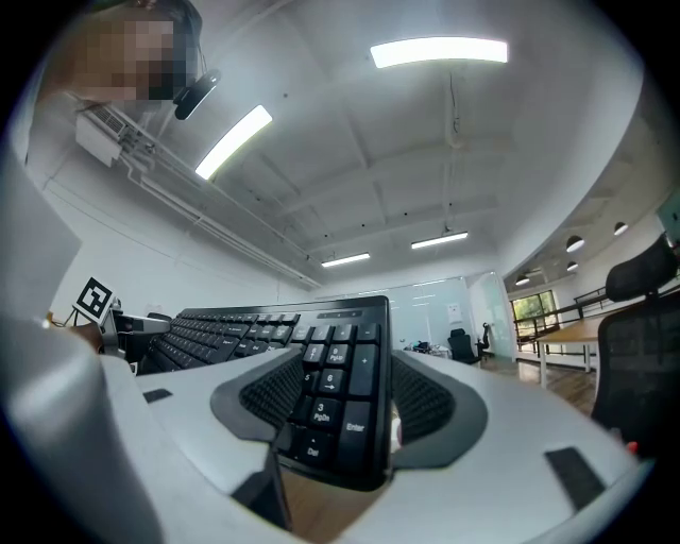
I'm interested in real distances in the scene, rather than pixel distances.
Between pixel (x=201, y=209) and pixel (x=412, y=269), the distance is 488 centimetres.
Between pixel (x=293, y=214) and pixel (x=214, y=270), the distance is 201 centimetres.
Between pixel (x=266, y=172) and pixel (x=461, y=194), the distance is 390 centimetres.
